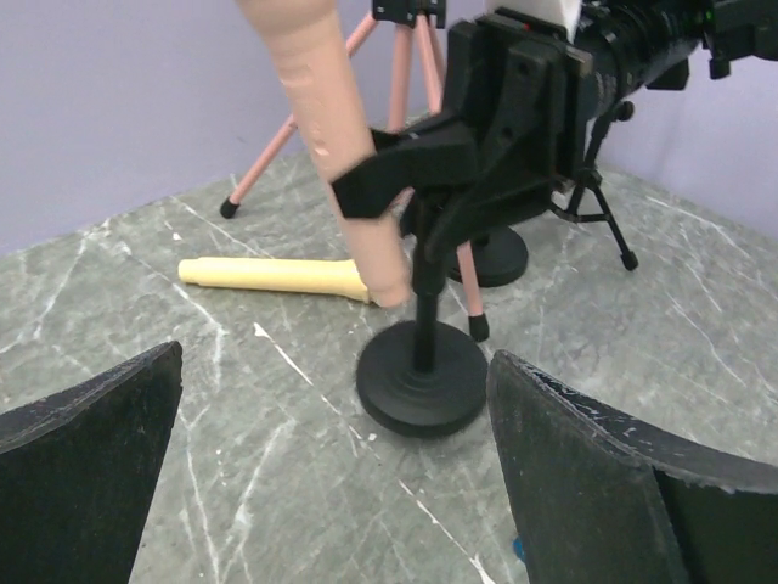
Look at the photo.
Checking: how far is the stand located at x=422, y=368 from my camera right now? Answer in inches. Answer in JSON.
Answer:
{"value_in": 16.4}
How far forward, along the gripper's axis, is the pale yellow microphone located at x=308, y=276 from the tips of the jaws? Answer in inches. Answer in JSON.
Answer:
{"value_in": 11.0}
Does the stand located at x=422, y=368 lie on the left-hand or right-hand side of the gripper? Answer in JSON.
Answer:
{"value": "right"}
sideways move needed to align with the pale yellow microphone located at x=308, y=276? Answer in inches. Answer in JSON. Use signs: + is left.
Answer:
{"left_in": 1.8}
